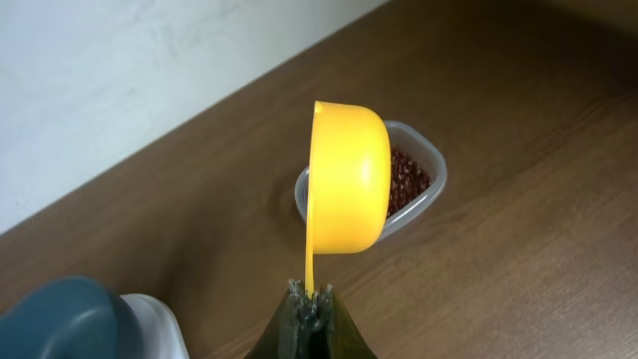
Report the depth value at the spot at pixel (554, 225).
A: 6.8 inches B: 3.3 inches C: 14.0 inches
C
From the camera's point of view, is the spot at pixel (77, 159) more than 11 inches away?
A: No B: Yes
B
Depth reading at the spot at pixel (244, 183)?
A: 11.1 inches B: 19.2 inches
B
